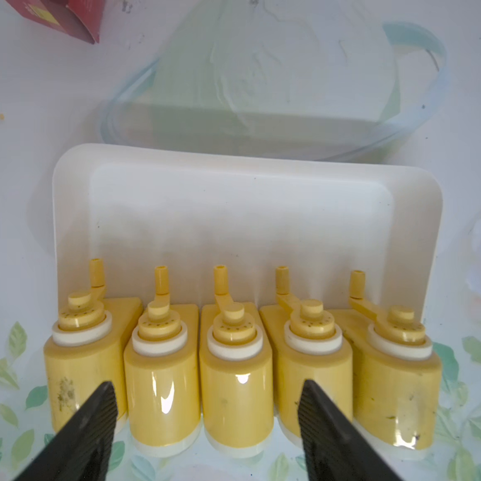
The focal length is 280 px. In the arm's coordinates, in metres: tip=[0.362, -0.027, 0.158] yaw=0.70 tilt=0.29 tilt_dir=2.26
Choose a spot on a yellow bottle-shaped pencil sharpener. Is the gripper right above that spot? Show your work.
Yellow bottle-shaped pencil sharpener: at (82, 351)
Spot straight below the gripper: (210, 272)
Error right in the picture ~ -0.074 m
Error up in the picture ~ -0.020 m
Picture right, in the arm's axes = (cos(yaw), sin(yaw)) = (cos(0.70), sin(0.70)) = (0.765, 0.644)
Picture up, in the arm's axes = (-sin(yaw), cos(yaw)) = (-0.644, 0.765)
Move = error right * picture right + error up * picture up = -0.074 * (0.765, 0.644) + (-0.020) * (-0.644, 0.765) = (-0.044, -0.063) m
Target = tip + move = (0.362, -0.027) + (-0.044, -0.063) = (0.318, -0.090) m
Length of the move = sqrt((-0.044)**2 + (-0.063)**2) = 0.077 m
Lined up (within 0.02 m)? 0.077 >= 0.02, so no
